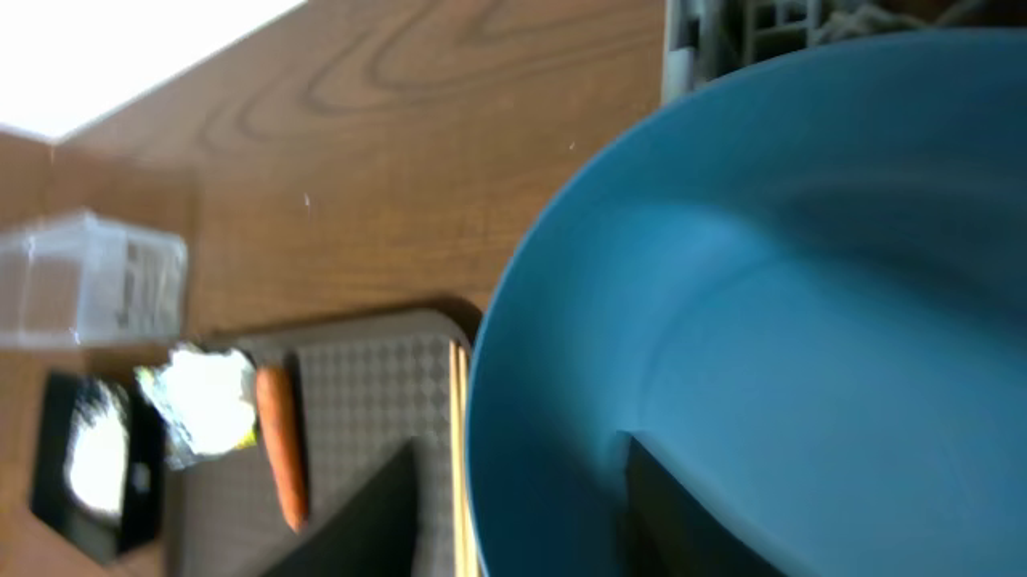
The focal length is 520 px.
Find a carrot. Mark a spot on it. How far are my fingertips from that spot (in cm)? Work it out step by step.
Where the fingertips would meet: at (507, 477), depth ≈ 9.5 cm
Carrot: at (273, 387), depth ≈ 42.9 cm
Forward = object depth - fingertip depth = 42.9 - 9.5 = 33.4 cm
Right of the fingertips ≈ -19.4 cm
Down from the fingertips ≈ 4.9 cm
Straight-line distance = √(forward² + right² + down²) = √(33.4² + (-19.4)² + 4.9²) = 38.9 cm
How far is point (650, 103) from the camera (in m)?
0.301
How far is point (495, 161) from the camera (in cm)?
36.1
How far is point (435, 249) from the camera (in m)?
0.383
